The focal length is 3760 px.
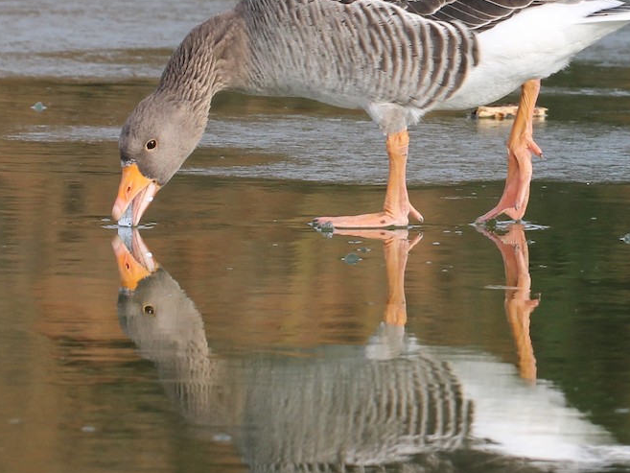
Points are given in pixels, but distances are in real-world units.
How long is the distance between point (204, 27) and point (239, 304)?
3.52 m

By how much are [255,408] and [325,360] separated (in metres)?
0.91

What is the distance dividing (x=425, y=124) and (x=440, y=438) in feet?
32.7

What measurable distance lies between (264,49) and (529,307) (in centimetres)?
321

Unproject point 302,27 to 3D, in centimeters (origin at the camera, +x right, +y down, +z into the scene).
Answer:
(-5, -82, 1480)

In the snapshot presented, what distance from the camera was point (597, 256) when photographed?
13592 millimetres

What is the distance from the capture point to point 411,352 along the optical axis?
11.0 m

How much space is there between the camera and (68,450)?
929 centimetres

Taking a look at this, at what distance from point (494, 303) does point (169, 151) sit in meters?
2.88

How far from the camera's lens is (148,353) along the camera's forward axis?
11.0 meters

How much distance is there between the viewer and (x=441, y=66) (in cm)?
1480

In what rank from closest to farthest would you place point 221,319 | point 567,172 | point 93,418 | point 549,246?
point 93,418 < point 221,319 < point 549,246 < point 567,172

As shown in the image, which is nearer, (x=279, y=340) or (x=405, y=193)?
(x=279, y=340)

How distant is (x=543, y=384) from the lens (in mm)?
10520

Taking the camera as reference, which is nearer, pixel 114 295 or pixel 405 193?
pixel 114 295

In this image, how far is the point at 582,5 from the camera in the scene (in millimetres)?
14538

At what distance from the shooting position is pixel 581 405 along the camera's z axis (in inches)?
400

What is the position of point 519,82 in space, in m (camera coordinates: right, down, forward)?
(0.83, -0.63, 15.26)

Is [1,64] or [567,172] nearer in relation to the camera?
[567,172]

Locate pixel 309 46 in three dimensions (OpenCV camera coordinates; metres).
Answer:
(-0.02, -0.75, 14.82)

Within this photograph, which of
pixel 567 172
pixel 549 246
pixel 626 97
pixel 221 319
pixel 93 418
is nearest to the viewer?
pixel 93 418

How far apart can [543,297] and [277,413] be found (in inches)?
106

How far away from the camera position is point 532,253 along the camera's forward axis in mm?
13774
